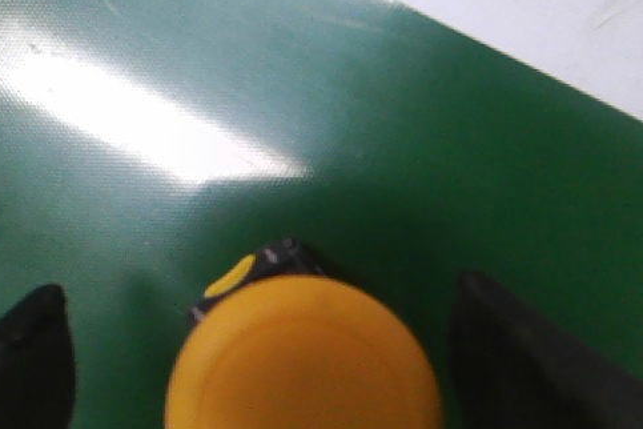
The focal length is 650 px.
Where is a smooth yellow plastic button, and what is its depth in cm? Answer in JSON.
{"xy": [302, 385], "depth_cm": 9.7}
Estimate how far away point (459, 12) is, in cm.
24.3
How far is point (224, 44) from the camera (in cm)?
17.0
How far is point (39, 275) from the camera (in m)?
0.166
